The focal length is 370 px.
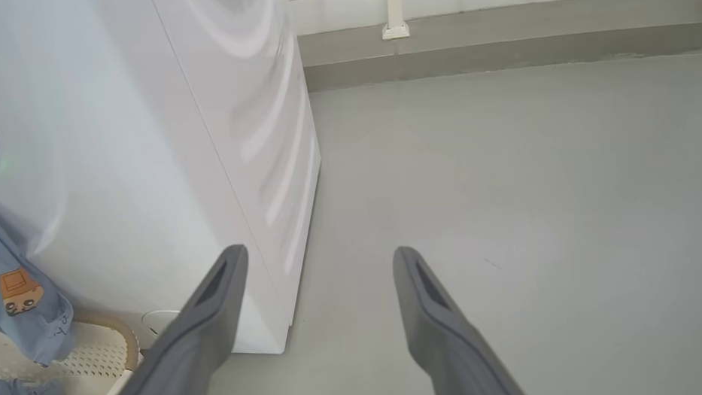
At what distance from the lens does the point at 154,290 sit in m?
0.362

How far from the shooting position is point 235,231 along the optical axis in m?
0.341

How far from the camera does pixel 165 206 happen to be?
28.1 centimetres

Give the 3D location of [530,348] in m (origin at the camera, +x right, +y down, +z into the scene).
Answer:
(0.211, 0.180, 0.448)

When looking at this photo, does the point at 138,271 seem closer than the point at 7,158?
No

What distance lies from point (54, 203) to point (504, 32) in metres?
1.044

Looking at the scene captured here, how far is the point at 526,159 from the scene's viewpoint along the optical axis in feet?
2.368

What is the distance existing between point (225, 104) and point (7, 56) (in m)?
0.157

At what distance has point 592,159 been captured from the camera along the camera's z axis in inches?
27.43

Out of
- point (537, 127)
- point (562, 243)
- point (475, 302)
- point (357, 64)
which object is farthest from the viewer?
point (357, 64)

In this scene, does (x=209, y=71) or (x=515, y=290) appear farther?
(x=515, y=290)

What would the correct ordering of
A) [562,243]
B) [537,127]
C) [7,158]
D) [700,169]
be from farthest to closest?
[537,127] > [700,169] > [562,243] > [7,158]

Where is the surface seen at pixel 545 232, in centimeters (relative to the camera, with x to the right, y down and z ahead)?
(28.8, 5.3, 58.3)

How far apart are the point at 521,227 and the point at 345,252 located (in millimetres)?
272

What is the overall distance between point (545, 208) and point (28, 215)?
68.3 cm

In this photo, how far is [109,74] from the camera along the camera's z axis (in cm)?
21.1

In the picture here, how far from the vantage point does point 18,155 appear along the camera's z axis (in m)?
0.275

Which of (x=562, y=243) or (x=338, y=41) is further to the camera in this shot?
(x=338, y=41)

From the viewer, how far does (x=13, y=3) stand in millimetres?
185

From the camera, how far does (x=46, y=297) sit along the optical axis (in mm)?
340

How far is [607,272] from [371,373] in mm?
342

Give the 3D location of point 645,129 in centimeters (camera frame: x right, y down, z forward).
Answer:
(54.4, -12.6, 74.6)

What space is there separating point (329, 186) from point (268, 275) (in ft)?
1.122
